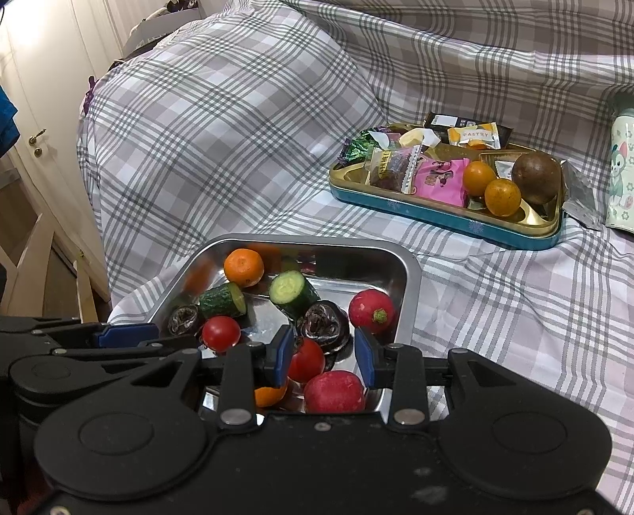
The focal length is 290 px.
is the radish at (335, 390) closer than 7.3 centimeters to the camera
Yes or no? No
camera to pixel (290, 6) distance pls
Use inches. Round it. 16 inches
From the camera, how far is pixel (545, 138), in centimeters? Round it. 32 centimeters
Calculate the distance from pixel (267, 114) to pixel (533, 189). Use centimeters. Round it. 36 centimeters
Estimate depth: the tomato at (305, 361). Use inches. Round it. 8 inches
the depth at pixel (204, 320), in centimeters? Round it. 27 centimeters
